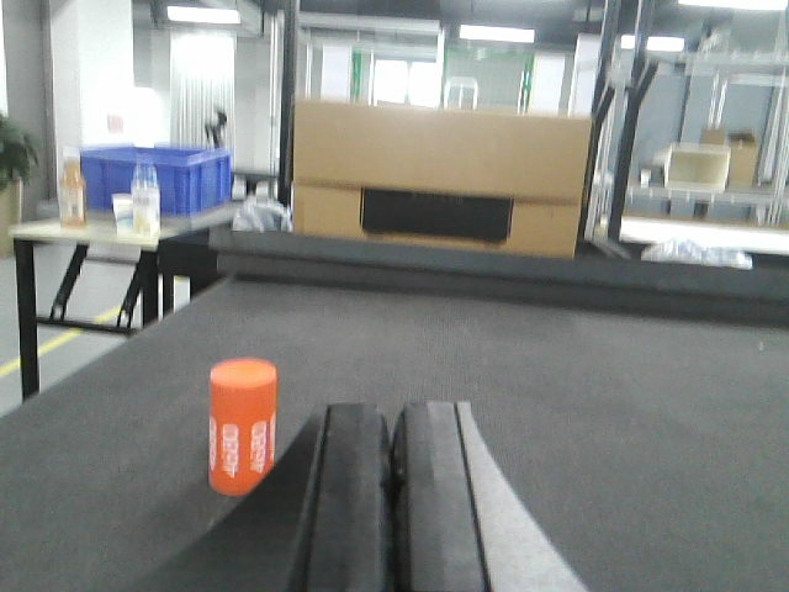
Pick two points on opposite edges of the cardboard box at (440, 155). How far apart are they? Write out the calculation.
Real size ≈ 12.8 cm
Edges: (438, 192), (443, 110)
Size in pixels = √((443 − 438)² + (192 − 110)²) = 82 px
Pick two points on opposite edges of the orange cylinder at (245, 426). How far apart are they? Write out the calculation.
Real size ≈ 4.4 cm
Edges: (210, 426), (275, 426)
Size in pixels = 275 − 210 = 65 px
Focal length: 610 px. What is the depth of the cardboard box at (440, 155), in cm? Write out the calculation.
Depth = focal length × real size / size in pixels = 610 × 12.8 / 82 = 95.2 cm
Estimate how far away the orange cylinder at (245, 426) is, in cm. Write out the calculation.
Depth = focal length × real size / size in pixels = 610 × 4.4 / 65 = 41.3 cm
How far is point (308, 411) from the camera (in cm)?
54.7
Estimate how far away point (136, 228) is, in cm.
146.9
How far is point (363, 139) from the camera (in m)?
0.944
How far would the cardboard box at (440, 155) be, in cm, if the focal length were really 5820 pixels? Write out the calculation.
Depth = focal length × real size / size in pixels = 5820 × 12.8 / 82 = 908.5 cm
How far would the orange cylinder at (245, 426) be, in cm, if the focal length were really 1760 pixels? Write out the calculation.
Depth = focal length × real size / size in pixels = 1760 × 4.4 / 65 = 119.1 cm
